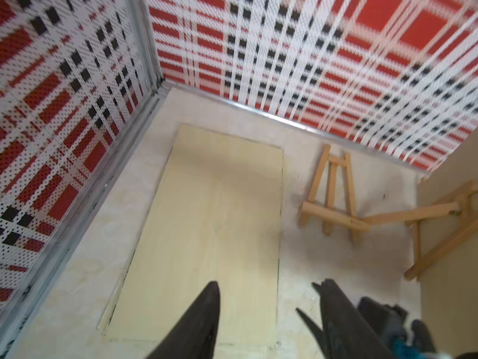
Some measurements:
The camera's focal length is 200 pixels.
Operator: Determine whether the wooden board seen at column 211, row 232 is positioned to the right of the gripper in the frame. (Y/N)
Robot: N
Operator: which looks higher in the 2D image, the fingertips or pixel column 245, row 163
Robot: Pixel column 245, row 163
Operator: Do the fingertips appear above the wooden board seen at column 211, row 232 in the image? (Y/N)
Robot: N
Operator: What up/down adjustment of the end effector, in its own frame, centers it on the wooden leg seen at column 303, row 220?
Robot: 24.3 centimetres down
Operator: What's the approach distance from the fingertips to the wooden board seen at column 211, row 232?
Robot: Approx. 29.1 centimetres
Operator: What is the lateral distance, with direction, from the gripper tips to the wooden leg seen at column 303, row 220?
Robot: 8.9 centimetres to the right
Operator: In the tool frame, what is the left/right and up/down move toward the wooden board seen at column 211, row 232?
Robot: 13.0 centimetres to the left, 22.1 centimetres down
